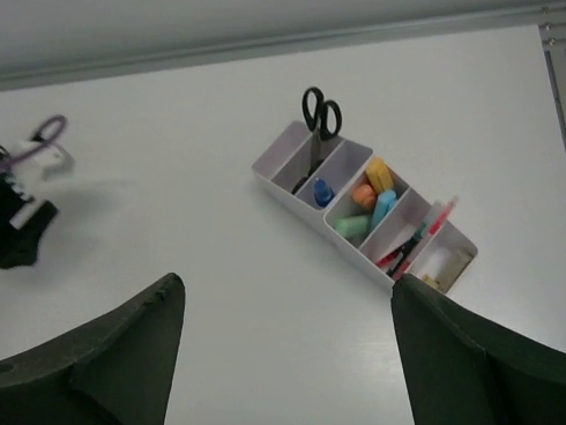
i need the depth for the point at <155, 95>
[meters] approximately 0.773m
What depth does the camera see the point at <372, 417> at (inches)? approximately 20.7in
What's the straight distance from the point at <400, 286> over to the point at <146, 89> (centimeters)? approximately 74.0cm
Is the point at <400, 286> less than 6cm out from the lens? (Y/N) N
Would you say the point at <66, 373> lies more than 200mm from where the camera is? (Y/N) N
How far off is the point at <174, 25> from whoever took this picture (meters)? approximately 0.790m
